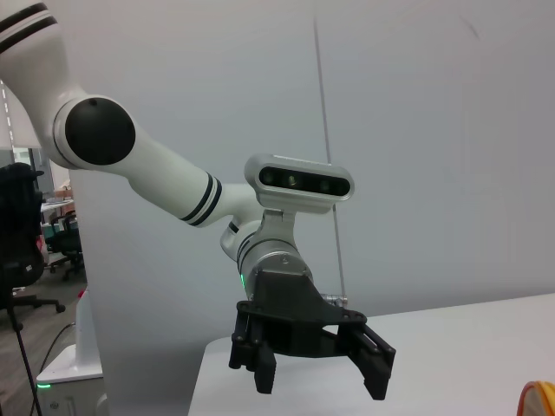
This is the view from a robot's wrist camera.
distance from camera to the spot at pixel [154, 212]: 86.7 cm
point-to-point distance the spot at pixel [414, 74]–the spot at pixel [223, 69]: 31.0 cm
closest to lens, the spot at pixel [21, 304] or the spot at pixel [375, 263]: the spot at pixel [375, 263]
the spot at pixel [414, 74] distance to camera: 85.5 cm
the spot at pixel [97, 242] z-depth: 87.5 cm
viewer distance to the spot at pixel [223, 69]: 85.4 cm
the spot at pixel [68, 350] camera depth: 230.0 cm
